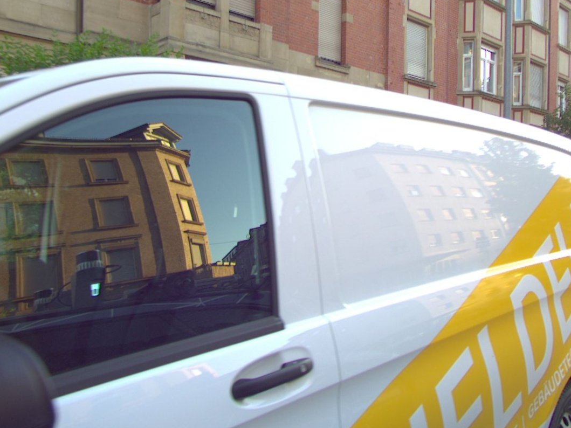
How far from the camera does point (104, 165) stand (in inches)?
44.4

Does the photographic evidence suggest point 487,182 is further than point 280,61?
Yes

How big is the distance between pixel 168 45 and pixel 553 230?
6.63 feet

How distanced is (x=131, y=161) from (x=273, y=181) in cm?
37

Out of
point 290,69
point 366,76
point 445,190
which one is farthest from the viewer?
point 445,190

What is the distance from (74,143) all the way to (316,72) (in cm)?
82

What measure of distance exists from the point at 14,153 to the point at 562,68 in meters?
30.2

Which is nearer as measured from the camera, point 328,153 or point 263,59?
point 263,59

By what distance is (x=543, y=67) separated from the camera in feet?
81.0

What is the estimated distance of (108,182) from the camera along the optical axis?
109 cm

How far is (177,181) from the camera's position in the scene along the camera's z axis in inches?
46.6

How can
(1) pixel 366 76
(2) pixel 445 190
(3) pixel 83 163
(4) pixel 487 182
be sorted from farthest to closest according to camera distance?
(4) pixel 487 182 > (2) pixel 445 190 > (1) pixel 366 76 > (3) pixel 83 163

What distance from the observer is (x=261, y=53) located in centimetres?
139

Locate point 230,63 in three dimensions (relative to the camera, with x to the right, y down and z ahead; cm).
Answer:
(-15, -39, 142)

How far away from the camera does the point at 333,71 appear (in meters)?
1.64

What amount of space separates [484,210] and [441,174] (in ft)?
1.11

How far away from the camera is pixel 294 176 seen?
1460mm

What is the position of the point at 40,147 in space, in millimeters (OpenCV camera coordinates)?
(-493, -128, 1052)

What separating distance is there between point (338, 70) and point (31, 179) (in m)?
0.99

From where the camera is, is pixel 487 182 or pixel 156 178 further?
pixel 487 182

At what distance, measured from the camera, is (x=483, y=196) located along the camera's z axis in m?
1.86

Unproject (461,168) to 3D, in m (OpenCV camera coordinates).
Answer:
(0.60, -0.15, 1.85)

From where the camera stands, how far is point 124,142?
3.82ft
